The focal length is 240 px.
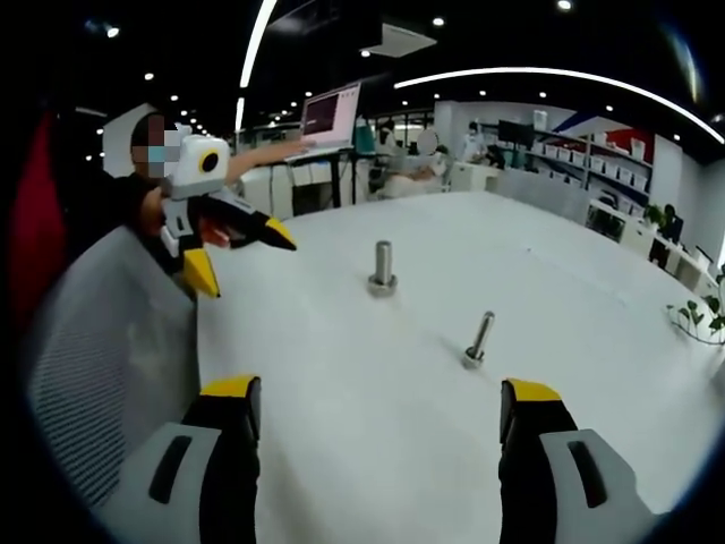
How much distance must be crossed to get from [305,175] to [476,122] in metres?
4.232

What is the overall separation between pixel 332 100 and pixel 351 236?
0.628 meters

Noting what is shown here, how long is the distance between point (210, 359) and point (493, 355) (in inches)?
11.57

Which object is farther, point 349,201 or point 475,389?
point 349,201

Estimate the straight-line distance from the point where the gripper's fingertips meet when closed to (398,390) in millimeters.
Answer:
71

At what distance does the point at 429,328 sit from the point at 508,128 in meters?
4.446

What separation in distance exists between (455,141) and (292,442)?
5.741 metres

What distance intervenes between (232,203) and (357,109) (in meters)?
0.649

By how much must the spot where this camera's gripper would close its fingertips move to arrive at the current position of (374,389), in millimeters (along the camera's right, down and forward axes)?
(-1, 33, 62)

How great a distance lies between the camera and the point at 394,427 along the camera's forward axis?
0.510 feet

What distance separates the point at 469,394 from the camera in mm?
176

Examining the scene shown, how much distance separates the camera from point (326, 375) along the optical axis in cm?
19.9

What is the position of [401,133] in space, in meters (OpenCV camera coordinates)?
(0.719, -3.356, 4.859)

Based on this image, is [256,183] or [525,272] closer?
[525,272]

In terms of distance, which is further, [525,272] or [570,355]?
[525,272]

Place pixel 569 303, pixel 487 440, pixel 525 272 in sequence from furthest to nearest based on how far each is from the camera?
pixel 525 272 > pixel 569 303 > pixel 487 440

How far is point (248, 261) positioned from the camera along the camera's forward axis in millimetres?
400

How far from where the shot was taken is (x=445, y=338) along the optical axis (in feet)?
0.778

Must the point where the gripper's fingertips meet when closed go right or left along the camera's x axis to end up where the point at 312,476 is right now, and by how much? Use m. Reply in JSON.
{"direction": "left", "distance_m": 0.044}

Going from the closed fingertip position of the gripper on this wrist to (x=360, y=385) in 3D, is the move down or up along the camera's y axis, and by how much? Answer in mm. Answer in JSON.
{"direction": "down", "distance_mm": 31}

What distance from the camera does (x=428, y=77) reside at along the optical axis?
3.998m

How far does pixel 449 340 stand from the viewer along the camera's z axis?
9.24 inches

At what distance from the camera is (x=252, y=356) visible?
213 mm

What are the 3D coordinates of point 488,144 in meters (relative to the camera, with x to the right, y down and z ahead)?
(2.273, -2.556, 3.718)

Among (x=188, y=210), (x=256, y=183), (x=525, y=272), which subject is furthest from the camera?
(x=256, y=183)

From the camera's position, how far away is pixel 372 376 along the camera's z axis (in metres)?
0.199

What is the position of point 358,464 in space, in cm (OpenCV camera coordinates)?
(-0.8, 12.9, 12.9)
